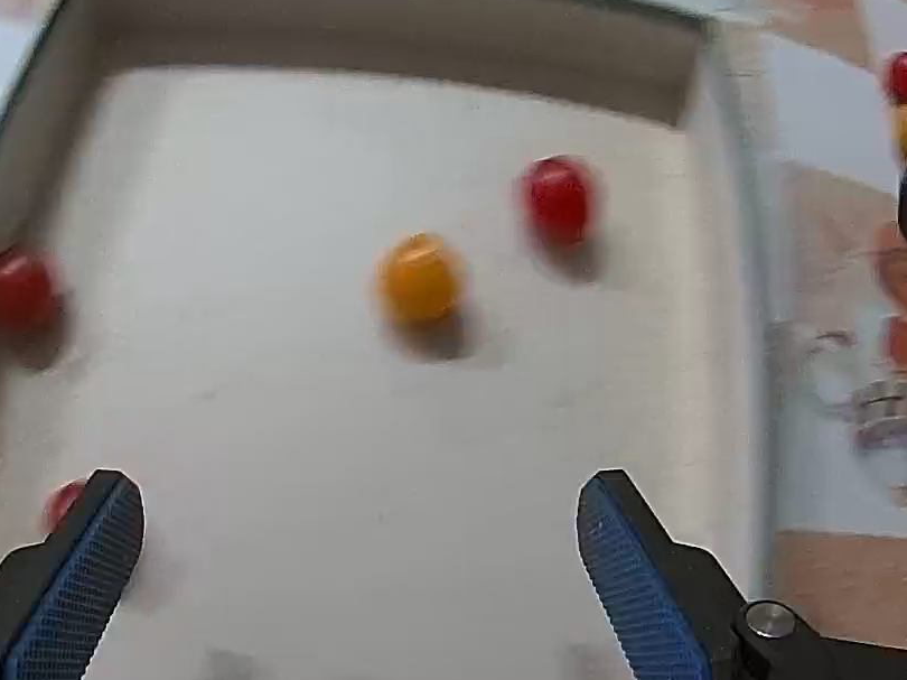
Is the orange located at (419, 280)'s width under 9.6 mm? No
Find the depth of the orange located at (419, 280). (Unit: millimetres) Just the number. 170
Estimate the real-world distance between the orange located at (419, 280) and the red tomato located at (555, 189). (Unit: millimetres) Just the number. 46
